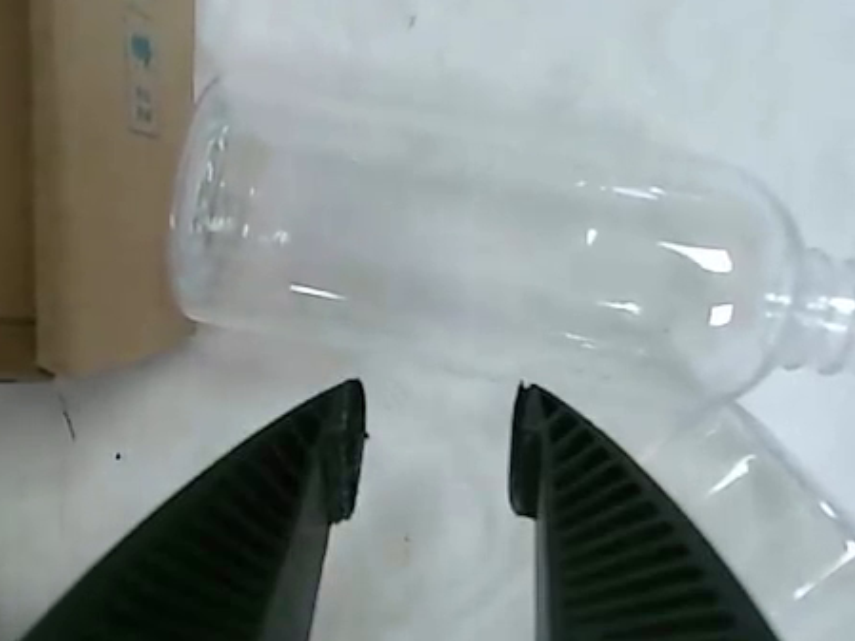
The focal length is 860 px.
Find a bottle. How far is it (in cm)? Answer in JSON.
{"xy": [351, 219], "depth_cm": 16.9}
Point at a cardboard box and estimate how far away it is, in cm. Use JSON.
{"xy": [0, 10], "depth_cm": 17.5}
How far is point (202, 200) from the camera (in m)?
0.167
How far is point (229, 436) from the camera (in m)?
0.177
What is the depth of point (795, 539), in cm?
16.5
